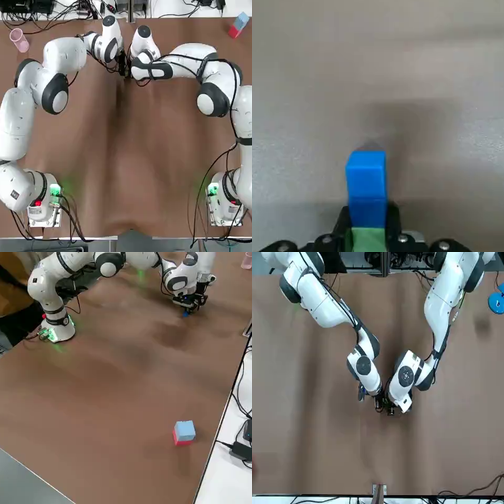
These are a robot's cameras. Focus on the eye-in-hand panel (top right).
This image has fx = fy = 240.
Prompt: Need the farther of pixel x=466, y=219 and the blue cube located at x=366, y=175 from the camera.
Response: Pixel x=466, y=219 lies farther out.

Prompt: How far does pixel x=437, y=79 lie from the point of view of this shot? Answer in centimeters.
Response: Somewhere near 12.4 centimeters.

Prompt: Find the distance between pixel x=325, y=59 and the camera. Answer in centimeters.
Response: Roughly 12.7 centimeters.

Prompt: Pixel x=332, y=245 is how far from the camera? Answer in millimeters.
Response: About 104 millimeters from the camera.

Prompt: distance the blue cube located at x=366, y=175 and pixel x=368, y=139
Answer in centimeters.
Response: I get 2.3 centimeters.

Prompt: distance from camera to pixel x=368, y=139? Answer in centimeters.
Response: Looks like 13.8 centimeters.

